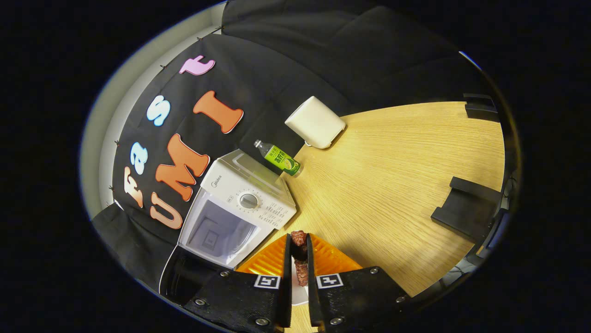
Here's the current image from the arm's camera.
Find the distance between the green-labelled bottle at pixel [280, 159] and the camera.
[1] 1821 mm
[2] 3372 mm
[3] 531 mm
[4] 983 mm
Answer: [3] 531 mm
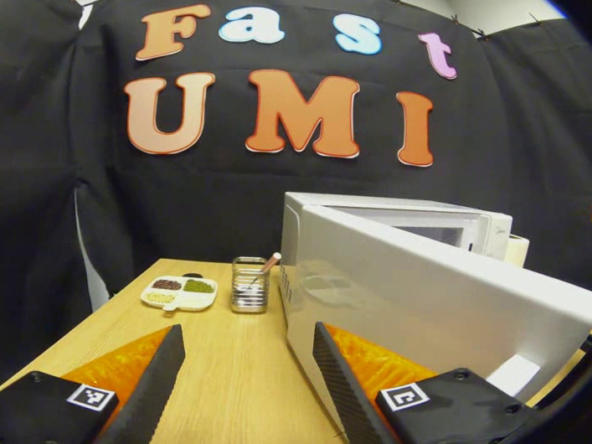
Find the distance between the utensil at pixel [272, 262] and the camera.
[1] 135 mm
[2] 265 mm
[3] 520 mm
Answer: [3] 520 mm
